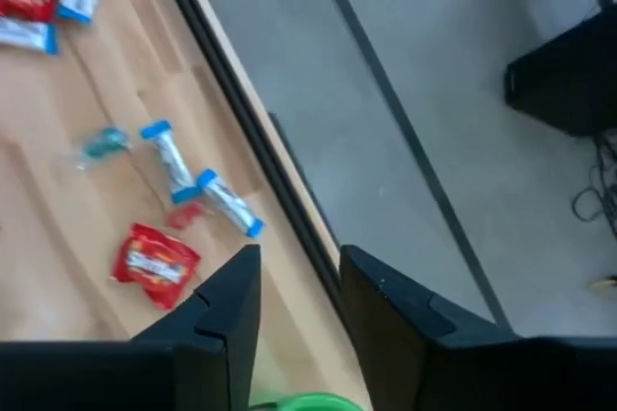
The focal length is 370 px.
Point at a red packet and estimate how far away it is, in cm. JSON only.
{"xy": [158, 262], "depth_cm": 38.3}
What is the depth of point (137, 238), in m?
0.378
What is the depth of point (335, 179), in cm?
148.4
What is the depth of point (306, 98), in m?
1.516
